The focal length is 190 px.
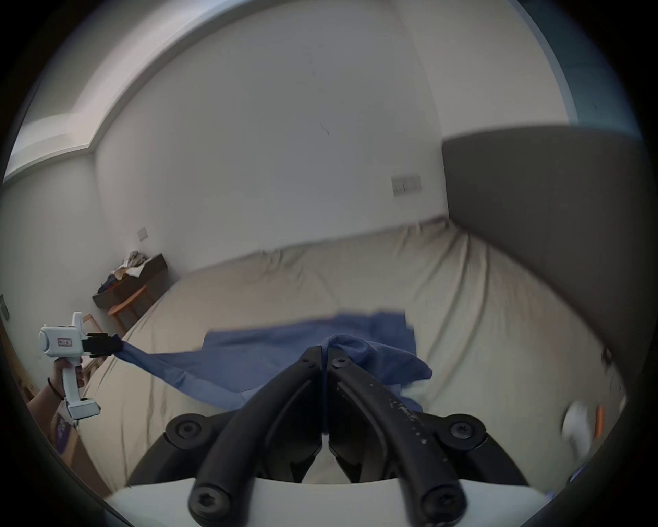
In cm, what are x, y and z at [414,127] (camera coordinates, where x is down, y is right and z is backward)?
(-77.9, 48.8, -86.2)

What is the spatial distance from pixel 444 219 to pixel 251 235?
4.068ft

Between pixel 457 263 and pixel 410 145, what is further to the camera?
pixel 410 145

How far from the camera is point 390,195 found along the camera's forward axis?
106.1cm

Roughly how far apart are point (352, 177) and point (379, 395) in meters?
1.121

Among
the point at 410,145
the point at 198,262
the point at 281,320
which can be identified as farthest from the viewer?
the point at 198,262

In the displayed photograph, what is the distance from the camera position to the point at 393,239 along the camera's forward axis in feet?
3.094

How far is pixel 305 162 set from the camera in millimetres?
1014

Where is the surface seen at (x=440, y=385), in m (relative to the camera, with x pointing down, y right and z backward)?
(0.229, 0.211, -0.283)

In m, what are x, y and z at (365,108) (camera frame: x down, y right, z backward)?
(-0.863, 0.202, -0.845)

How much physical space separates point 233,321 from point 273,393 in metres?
0.673

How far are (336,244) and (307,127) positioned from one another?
2.271ft

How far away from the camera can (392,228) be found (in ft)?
3.581

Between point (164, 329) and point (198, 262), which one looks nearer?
point (164, 329)

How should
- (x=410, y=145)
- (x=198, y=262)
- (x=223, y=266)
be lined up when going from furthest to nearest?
(x=198, y=262) → (x=223, y=266) → (x=410, y=145)

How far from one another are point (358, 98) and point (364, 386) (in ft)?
4.061

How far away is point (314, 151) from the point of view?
0.983 m

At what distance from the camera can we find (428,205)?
1061mm

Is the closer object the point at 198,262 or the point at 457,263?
the point at 457,263

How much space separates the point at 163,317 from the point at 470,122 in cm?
181.7

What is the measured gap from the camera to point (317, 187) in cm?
107.8

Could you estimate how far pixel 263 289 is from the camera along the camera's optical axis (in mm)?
804

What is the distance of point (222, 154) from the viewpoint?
99.9 cm
